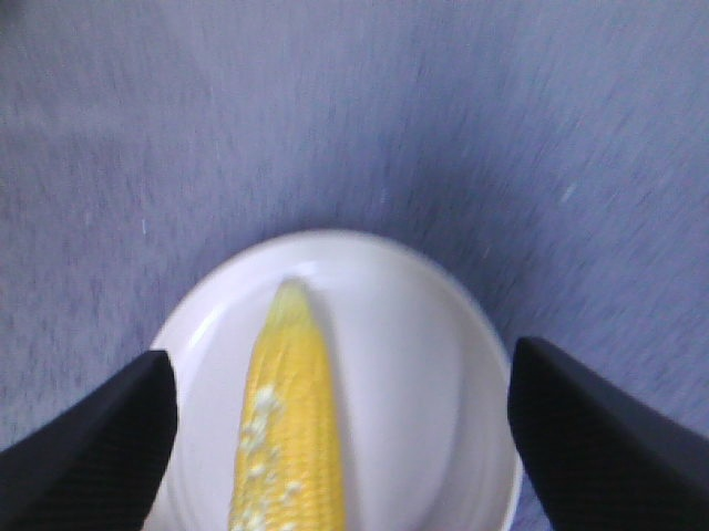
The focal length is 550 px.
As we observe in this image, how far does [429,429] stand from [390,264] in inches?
3.45

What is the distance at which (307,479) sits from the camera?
24.3 centimetres

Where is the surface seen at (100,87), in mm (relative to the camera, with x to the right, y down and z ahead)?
(-180, -118, 412)

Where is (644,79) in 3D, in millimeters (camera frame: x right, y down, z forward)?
(199, -109, 360)

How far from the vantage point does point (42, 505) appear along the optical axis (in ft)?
0.210

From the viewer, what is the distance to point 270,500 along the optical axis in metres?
0.239

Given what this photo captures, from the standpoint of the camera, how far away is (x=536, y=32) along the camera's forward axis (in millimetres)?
385

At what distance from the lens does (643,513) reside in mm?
68

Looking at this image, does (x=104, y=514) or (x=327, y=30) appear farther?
(x=327, y=30)

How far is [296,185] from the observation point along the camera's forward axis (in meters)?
0.358

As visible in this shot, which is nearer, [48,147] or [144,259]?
[144,259]

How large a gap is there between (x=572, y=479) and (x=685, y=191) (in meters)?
0.298

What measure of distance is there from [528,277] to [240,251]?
0.174 metres

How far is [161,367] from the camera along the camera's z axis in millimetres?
106

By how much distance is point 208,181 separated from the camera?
1.204 ft

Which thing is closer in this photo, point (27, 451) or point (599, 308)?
point (27, 451)

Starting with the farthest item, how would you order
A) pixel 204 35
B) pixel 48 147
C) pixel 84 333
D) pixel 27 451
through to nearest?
pixel 204 35 → pixel 48 147 → pixel 84 333 → pixel 27 451

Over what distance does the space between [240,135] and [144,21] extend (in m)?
0.144

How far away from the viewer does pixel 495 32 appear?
1.277ft

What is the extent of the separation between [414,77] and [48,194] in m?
0.264

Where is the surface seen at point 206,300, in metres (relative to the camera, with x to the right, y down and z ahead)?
(-0.076, 0.032, 0.308)

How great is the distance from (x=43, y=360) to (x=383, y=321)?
20.3 centimetres

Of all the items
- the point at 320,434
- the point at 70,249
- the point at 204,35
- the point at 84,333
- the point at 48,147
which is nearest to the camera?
the point at 320,434
